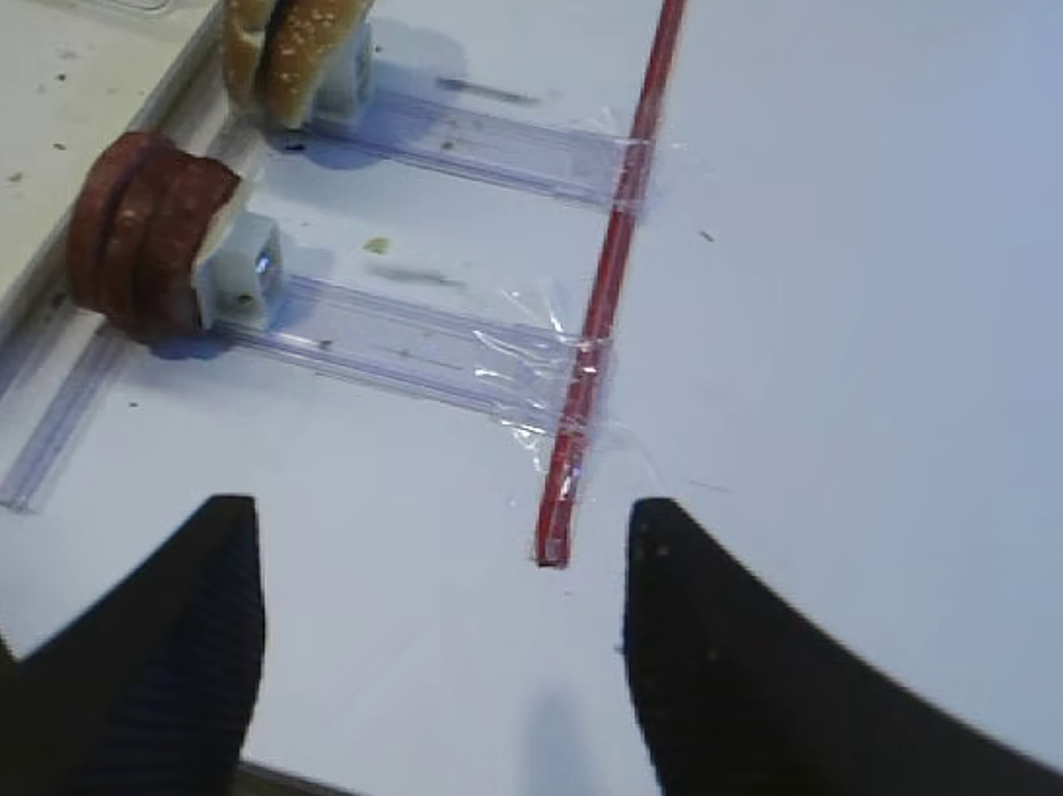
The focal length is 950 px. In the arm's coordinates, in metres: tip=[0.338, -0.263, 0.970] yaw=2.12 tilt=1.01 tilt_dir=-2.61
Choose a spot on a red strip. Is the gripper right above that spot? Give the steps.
Red strip: pixel (625, 203)
Where the gripper would land: (423, 771)
Error right in the image ≈ 0.081 m
Error up in the image ≈ 0.214 m
Image right, in the arm's axes = (cos(yaw), sin(yaw)) = (cos(2.12), sin(2.12)) = (-0.522, 0.853)
Image up, in the arm's axes = (-sin(yaw), cos(yaw)) = (-0.853, -0.522)
Move = error right × image right + error up × image up = 0.081 × (-0.522, 0.853) + 0.214 × (-0.853, -0.522) = (-0.225, -0.043) m
Goal = tip + move = (0.338, -0.263) + (-0.225, -0.043) = (0.113, -0.306) m
Length of the move = √((-0.225)² + (-0.043)²) = 0.229 m
Lined up (within 0.02 m)? 0.229 ≥ 0.02, so no
